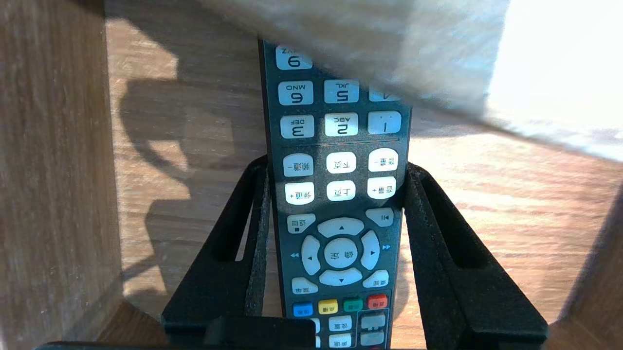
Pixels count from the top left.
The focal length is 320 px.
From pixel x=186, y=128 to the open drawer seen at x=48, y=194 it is 53 mm.
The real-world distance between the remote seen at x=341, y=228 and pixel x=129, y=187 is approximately 95 mm.
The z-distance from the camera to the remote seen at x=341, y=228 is 125 mm.
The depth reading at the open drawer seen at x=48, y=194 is 96 mm.
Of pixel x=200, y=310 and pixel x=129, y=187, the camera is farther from pixel x=129, y=187.
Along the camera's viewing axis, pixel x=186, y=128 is 133 mm out.
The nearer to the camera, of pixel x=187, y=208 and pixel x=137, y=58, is pixel x=137, y=58.
